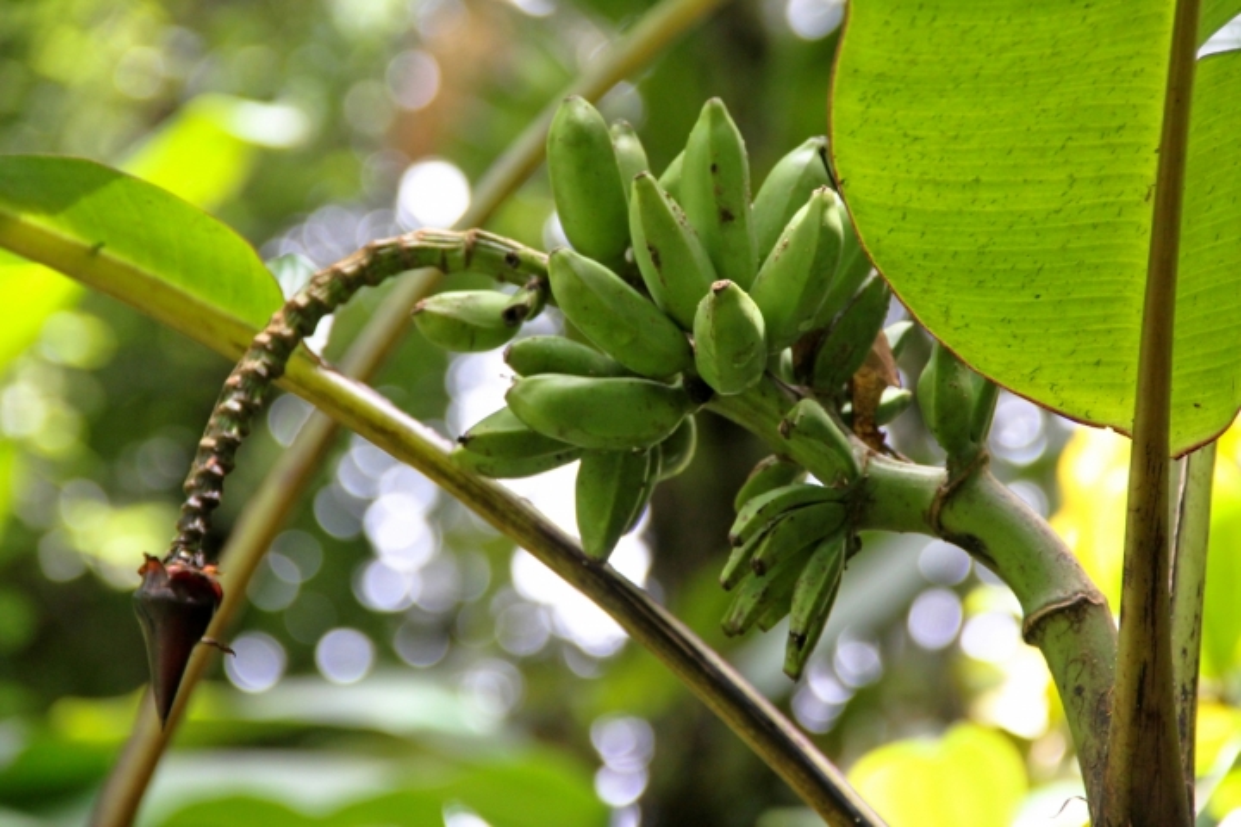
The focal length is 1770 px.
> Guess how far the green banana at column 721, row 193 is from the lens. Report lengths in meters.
0.931 meters
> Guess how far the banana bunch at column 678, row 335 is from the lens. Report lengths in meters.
0.907 meters
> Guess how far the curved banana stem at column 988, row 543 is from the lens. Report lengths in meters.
0.847 meters
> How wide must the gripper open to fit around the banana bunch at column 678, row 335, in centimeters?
23.7 centimeters
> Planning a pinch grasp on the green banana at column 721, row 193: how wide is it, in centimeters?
3.6 centimeters
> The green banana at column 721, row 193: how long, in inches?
3.9 inches
